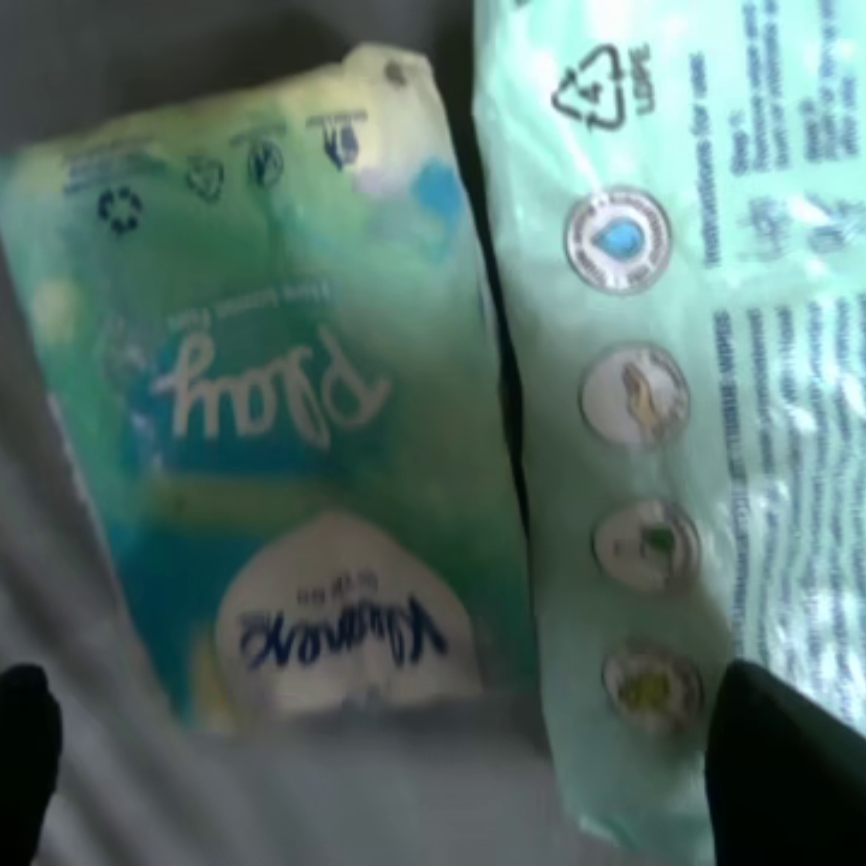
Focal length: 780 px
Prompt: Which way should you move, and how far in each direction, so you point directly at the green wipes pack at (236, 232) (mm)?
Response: Aligning the claw with the green wipes pack at (236, 232) in the gripper's frame takes 11 mm left and 54 mm up.

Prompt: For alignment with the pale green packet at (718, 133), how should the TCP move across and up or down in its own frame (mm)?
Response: The in-plane displacement from the gripper axis to the pale green packet at (718, 133) amounts to 42 mm right and 64 mm up.

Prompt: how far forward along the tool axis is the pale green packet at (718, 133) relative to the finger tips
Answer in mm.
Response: Along the tool axis, the pale green packet at (718, 133) sits beyond the tool tip by 21 mm.

